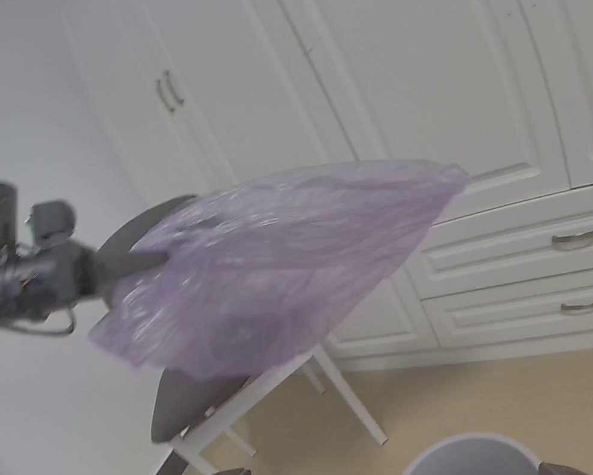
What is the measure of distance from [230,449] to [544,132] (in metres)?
1.35

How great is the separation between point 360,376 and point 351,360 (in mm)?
69

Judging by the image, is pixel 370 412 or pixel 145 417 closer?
pixel 370 412

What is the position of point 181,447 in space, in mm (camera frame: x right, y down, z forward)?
(-244, 376, 510)

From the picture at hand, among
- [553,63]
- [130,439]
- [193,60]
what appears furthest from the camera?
[130,439]

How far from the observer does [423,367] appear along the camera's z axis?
33.39 inches

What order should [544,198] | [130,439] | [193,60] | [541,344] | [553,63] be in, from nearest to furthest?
1. [553,63]
2. [544,198]
3. [541,344]
4. [193,60]
5. [130,439]

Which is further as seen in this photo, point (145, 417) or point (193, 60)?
point (145, 417)

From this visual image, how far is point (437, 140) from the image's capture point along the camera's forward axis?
568mm

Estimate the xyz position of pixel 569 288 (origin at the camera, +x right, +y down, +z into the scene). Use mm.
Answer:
(594, 83, 506)

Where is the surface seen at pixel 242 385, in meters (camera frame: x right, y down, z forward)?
(-0.117, 0.282, 0.579)

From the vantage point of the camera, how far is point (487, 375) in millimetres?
670

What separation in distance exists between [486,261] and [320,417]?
72.3 centimetres

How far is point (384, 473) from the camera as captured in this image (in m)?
0.59

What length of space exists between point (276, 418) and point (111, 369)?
2.139 feet

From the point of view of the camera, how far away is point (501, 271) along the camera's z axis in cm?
58.7

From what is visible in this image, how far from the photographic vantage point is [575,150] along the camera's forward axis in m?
0.42

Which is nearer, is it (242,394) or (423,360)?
(242,394)

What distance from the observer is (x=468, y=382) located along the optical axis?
0.69 m

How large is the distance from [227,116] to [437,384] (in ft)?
3.02

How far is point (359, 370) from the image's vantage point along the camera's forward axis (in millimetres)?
1009

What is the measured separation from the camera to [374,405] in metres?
0.82

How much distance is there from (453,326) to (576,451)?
43.6 centimetres
